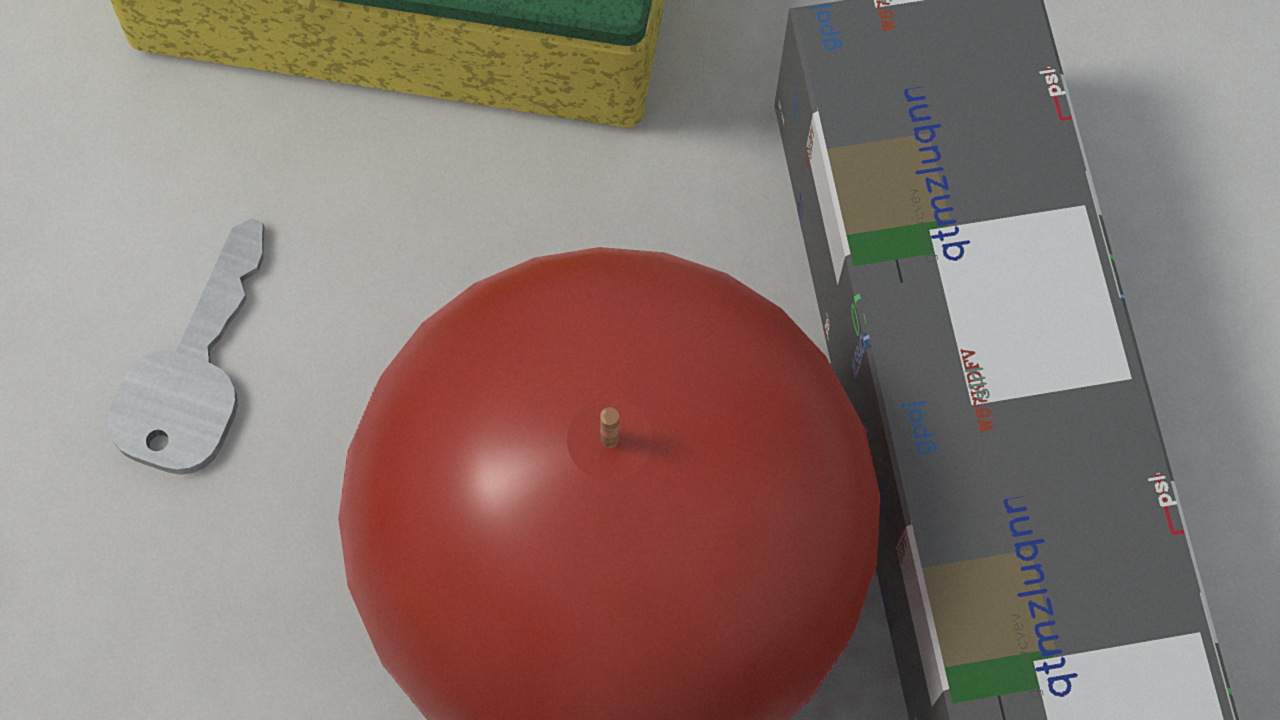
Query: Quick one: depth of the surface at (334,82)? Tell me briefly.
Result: Roughly 40.7 cm.
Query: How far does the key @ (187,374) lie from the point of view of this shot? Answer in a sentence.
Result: It's roughly 38.3 cm from the lens.
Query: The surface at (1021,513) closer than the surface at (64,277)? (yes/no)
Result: yes
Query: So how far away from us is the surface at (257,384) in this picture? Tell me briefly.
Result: Somewhere near 38.6 cm.
